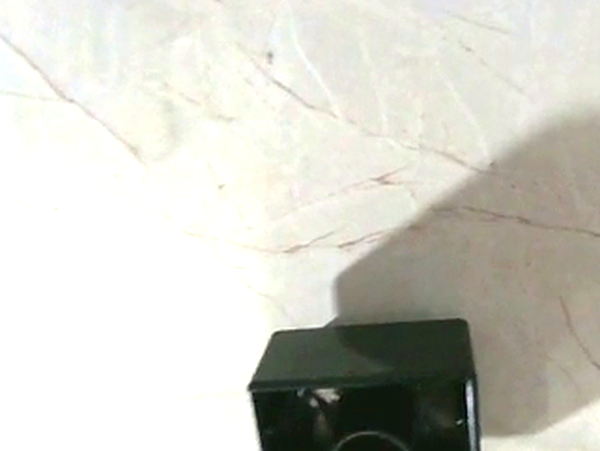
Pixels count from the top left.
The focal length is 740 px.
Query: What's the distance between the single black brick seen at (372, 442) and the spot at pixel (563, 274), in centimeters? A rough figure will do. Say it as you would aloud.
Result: Four centimetres
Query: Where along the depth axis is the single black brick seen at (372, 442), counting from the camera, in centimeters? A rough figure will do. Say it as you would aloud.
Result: Ten centimetres
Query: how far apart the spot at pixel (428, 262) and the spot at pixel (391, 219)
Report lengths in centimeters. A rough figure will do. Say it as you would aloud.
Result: One centimetre
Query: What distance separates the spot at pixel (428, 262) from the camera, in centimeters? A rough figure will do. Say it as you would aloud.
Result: Twelve centimetres
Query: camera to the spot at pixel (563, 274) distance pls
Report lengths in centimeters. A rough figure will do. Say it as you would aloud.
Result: Eleven centimetres
